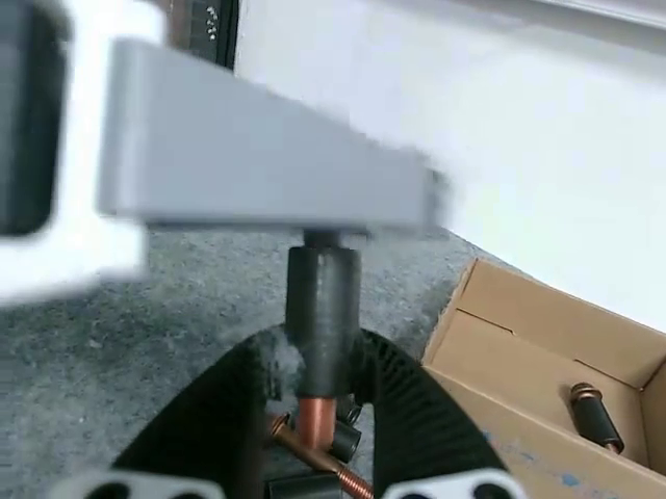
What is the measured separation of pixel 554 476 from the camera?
243 millimetres

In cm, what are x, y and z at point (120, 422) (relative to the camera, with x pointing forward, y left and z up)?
(24.1, 11.5, -8.9)

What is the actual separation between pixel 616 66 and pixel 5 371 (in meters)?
0.49

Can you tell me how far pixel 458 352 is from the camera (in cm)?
34.8

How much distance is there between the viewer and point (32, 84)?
6.5cm

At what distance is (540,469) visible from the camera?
245 mm

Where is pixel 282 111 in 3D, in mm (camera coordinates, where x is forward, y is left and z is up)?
(84, 11, 25)

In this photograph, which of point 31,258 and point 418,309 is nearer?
point 31,258

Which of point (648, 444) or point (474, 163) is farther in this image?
point (474, 163)

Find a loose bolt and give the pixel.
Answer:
(311,455)

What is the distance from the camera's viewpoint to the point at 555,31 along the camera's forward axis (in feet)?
1.37

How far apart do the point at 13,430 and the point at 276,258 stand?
0.22 m

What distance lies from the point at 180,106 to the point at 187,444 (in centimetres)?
5.7

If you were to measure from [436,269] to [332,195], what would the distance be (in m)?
0.37

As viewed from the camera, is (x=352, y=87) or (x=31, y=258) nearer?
(x=31, y=258)

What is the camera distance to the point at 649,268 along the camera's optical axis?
0.41 meters

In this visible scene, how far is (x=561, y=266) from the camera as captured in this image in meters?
0.46

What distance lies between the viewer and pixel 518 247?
48.5 centimetres

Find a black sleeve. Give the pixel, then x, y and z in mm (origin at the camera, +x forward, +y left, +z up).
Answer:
[322, 307], at (114, 6, -14)
